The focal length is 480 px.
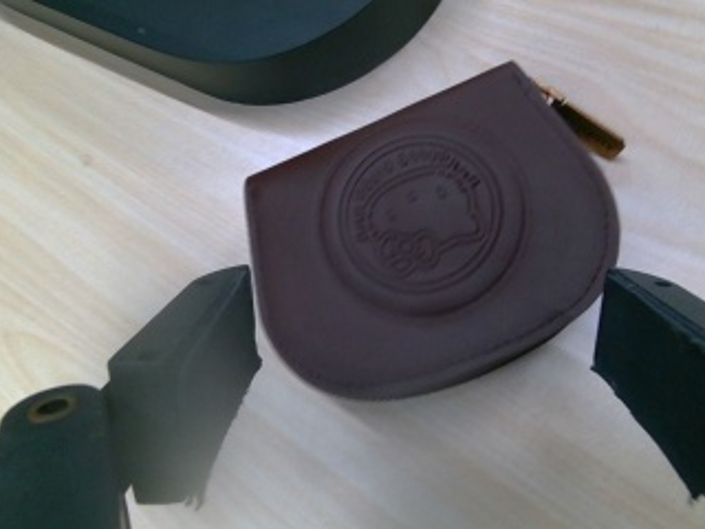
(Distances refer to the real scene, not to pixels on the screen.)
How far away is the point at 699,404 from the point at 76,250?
0.22m

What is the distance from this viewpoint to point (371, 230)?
143mm

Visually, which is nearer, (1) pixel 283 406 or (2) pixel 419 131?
(2) pixel 419 131

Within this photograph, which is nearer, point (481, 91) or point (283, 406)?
point (481, 91)

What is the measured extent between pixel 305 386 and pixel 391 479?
4.2cm

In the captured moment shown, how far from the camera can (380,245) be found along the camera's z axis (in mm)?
141

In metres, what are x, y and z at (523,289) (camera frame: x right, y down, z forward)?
(0.046, 0.007, 0.127)

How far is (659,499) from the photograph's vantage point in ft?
0.43

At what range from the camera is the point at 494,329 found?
0.13 metres

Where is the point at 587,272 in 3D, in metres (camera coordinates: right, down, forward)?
(0.063, 0.002, 0.124)

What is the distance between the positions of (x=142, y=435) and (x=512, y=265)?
9.8 centimetres

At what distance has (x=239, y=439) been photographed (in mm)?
171

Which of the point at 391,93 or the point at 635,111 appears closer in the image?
the point at 635,111

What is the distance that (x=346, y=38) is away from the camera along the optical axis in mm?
166

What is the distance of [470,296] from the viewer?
13.1 cm

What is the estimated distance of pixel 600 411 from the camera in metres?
0.14

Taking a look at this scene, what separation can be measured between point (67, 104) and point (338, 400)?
0.622 ft
